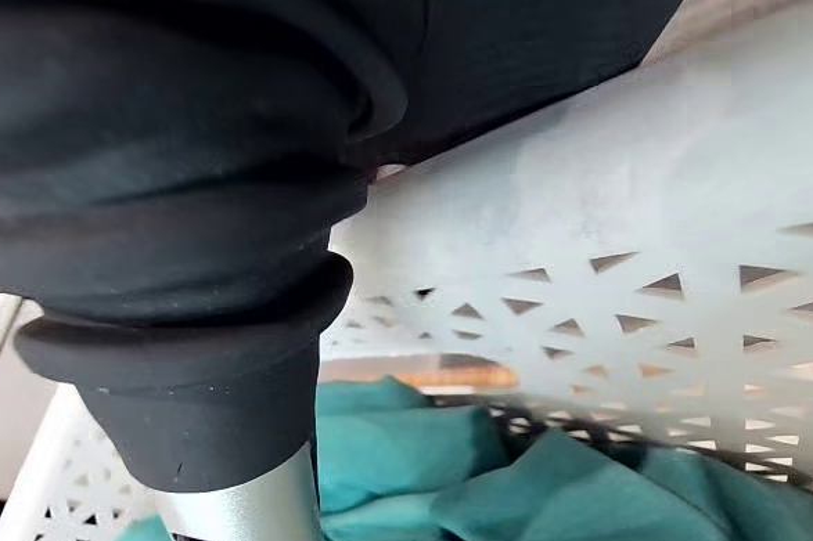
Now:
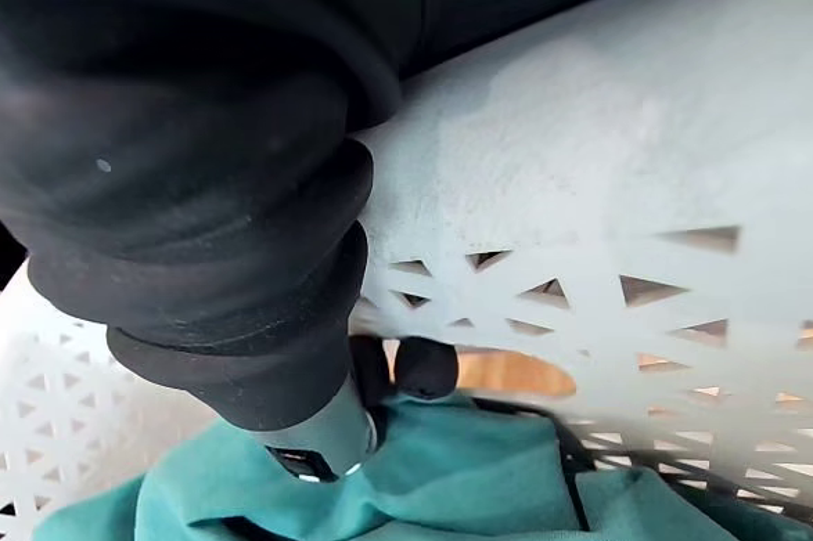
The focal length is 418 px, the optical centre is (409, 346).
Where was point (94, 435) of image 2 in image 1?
hidden
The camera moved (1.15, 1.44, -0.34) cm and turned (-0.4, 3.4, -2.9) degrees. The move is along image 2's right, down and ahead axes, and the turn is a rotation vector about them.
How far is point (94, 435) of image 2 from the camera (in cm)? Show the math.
Match in image 1: hidden, so can't triangulate
Depth by eye ≈ 17.3 cm
